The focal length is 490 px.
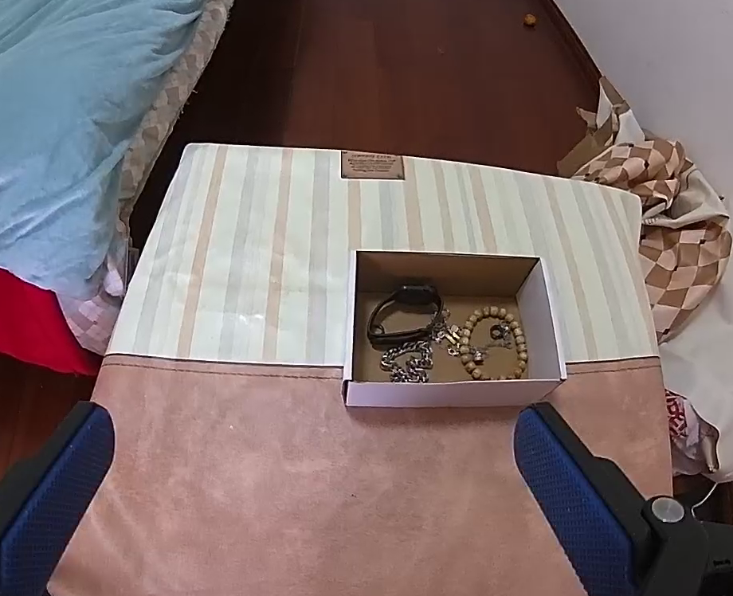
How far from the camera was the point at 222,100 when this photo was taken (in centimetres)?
127.0

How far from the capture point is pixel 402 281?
0.46 m

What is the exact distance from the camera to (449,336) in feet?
1.52

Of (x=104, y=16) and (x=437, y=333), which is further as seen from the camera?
(x=104, y=16)

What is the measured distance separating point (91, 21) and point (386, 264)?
0.51 meters

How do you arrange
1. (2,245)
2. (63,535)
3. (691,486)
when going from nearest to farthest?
(63,535) < (2,245) < (691,486)

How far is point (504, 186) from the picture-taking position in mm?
564

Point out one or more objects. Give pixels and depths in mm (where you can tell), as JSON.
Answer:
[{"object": "black watch", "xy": [404, 310], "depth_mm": 474}, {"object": "silver chain", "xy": [406, 362]}, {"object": "small open cardboard box", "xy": [447, 394], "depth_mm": 391}, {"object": "wooden bead bracelet", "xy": [499, 344]}, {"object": "cloth-covered table", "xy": [307, 558], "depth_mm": 359}]

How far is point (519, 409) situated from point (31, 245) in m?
0.51

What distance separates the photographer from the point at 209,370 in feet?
1.42

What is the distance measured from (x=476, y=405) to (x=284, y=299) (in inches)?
8.20

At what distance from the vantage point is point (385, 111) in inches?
50.44

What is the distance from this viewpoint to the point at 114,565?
333 millimetres

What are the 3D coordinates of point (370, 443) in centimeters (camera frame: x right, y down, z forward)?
(0.5, 12.6, 41.1)

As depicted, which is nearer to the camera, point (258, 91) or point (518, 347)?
point (518, 347)

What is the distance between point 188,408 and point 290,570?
17.0 centimetres

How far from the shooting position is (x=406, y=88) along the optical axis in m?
1.34

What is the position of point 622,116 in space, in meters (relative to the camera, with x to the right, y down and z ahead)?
(0.620, -0.411, 0.989)
